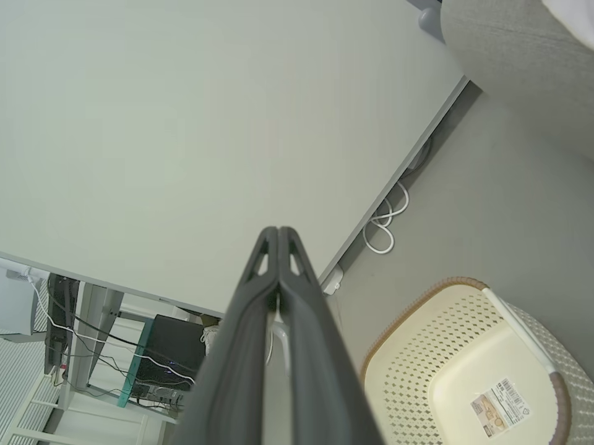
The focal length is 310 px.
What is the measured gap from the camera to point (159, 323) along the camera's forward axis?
1.956 m

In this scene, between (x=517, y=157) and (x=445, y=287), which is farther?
(x=517, y=157)

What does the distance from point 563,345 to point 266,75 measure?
2.202 feet

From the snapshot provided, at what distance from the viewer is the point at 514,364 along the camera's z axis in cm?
45.6

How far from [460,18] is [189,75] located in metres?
0.486

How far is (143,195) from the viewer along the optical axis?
725 mm

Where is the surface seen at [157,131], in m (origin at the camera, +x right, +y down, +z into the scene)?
(-0.309, -0.202, 0.647)

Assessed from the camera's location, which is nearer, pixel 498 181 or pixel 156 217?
pixel 498 181

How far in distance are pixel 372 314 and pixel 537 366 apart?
398 mm

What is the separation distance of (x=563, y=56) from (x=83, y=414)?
3198mm

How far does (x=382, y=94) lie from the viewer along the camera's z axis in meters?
0.668

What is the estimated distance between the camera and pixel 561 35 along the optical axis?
8.25 inches

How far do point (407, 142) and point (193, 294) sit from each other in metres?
0.749

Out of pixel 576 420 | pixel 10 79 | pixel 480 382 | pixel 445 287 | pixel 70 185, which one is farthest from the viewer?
pixel 70 185

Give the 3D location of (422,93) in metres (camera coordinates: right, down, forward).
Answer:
(0.278, -0.288, 0.679)

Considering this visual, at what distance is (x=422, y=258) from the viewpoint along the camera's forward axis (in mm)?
709

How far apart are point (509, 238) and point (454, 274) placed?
0.122 m

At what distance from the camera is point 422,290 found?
26.62 inches

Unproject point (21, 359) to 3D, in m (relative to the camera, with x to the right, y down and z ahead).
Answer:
(-2.221, 1.110, 2.229)

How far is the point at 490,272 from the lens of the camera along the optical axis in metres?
0.554

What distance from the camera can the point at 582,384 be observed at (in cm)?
31.1

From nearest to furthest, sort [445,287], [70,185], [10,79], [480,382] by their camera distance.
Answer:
[445,287] → [480,382] → [10,79] → [70,185]
